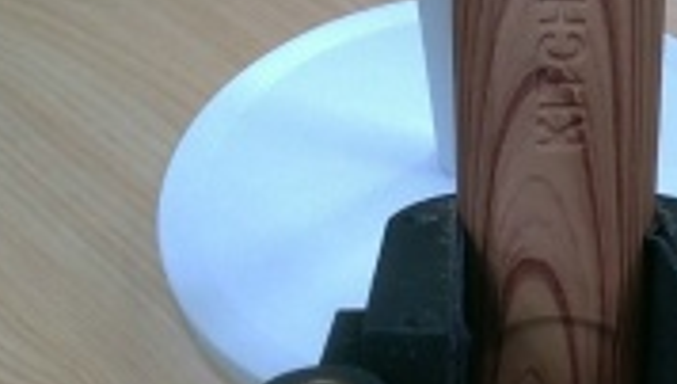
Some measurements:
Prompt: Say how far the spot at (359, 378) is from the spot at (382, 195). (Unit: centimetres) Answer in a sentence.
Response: The distance from the spot at (359, 378) to the spot at (382, 195) is 20.7 cm.

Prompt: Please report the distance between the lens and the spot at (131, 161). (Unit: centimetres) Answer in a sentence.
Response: The distance from the camera to the spot at (131, 161) is 33.2 cm.

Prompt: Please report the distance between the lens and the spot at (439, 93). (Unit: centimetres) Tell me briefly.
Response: The depth of the spot at (439, 93) is 26.1 cm.

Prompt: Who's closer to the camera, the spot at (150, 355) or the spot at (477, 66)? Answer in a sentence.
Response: In the comparison between the spot at (150, 355) and the spot at (477, 66), the closer to the camera is the spot at (477, 66).

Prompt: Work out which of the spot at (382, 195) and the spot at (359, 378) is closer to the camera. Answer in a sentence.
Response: Out of the spot at (382, 195) and the spot at (359, 378), closest to the camera is the spot at (359, 378).

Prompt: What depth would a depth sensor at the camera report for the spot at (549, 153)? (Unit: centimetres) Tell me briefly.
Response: The depth of the spot at (549, 153) is 8.8 cm.

